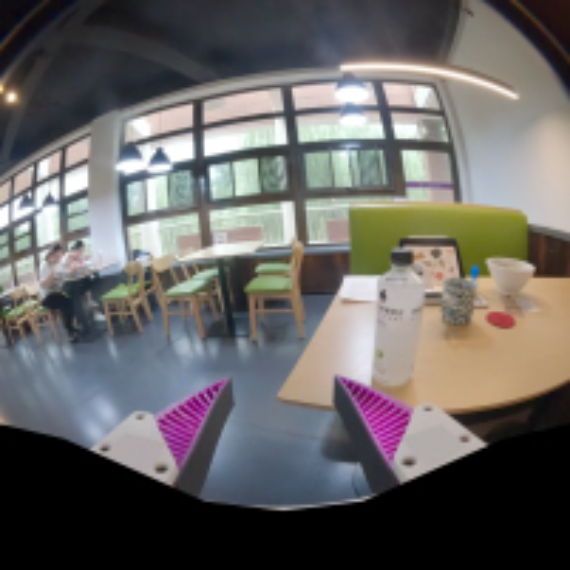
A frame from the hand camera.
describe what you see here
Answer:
Two gripper fingers with purple ribbed insides point toward a wooden table holding a bottle, a patterned cup and a white bowl, with green-seated chairs, large windows and a couple of seated people in the background.
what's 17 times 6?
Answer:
17 times 6 is 102.
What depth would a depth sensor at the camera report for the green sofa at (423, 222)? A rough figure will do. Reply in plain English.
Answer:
1.2 m.
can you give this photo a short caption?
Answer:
A robot gripper faces a wooden table in a bright cafe-style dining room.
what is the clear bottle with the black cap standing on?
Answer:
the wooden table
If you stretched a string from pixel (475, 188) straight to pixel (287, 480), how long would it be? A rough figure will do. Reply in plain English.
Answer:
roughly 3.5 m
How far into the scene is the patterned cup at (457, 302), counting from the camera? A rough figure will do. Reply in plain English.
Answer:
Around 0.4 m.
